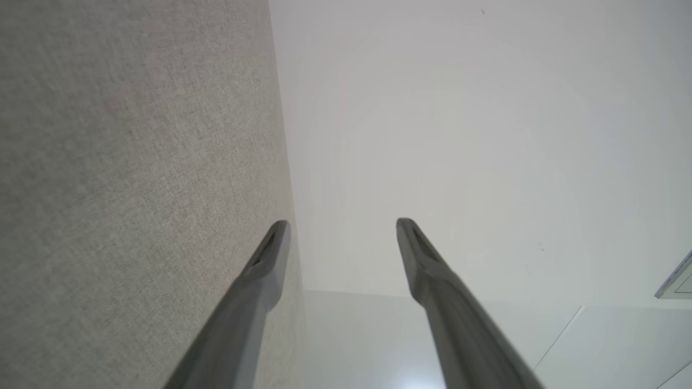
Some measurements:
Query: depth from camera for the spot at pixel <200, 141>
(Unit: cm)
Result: 18.6 centimetres
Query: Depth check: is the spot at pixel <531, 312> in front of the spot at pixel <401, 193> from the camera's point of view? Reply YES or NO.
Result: NO
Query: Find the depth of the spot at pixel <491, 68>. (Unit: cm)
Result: 47.9 centimetres
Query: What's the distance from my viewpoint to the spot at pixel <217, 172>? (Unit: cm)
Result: 20.6 centimetres
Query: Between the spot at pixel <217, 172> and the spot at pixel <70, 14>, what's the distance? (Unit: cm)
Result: 12.1 centimetres
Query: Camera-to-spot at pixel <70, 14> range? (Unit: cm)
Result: 10.2 centimetres
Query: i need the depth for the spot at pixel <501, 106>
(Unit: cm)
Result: 51.0 centimetres
